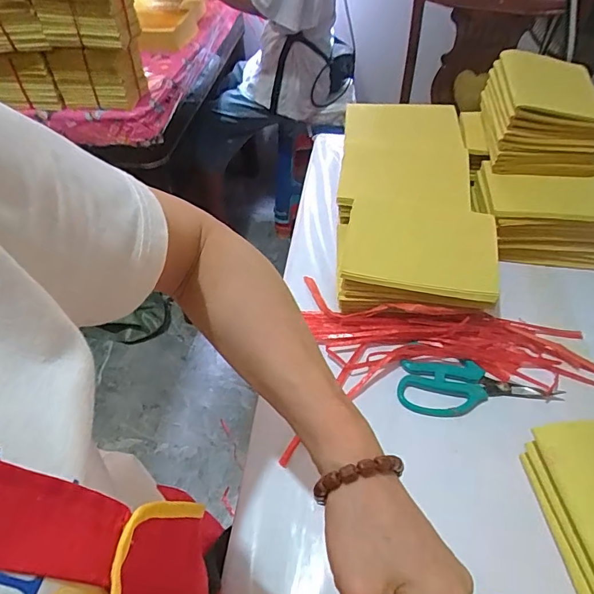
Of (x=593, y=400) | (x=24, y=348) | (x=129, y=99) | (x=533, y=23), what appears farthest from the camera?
(x=533, y=23)

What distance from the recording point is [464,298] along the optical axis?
0.46 meters

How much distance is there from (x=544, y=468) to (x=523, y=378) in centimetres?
9.9

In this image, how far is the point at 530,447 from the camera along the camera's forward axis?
39.2 cm

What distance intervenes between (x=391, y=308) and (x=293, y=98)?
1.28m

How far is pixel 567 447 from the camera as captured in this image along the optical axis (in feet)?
1.25

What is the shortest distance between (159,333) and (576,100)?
143.6 cm

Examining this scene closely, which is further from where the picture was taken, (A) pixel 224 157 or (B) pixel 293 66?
(A) pixel 224 157

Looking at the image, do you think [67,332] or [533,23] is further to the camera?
[533,23]

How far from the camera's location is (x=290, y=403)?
0.861ft

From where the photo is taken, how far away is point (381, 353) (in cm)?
46.7

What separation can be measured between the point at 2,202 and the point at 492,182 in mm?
575

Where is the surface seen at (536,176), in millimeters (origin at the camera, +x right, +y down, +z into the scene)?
(305, -154, 573)

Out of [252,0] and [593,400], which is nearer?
[593,400]

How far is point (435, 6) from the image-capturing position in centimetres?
126.0

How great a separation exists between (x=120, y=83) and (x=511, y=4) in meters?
1.02

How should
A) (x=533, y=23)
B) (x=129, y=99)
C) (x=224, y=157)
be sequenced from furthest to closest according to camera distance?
(x=224, y=157) → (x=533, y=23) → (x=129, y=99)

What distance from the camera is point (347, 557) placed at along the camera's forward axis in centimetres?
21.0

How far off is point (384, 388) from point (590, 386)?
206 mm

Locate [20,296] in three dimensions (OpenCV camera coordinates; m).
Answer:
(-0.105, 0.000, 0.170)

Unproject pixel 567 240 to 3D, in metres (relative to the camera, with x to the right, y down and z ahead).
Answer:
(0.326, -0.068, 0.543)

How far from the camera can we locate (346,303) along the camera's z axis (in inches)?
19.43

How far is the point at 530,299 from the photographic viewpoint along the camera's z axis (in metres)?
0.77
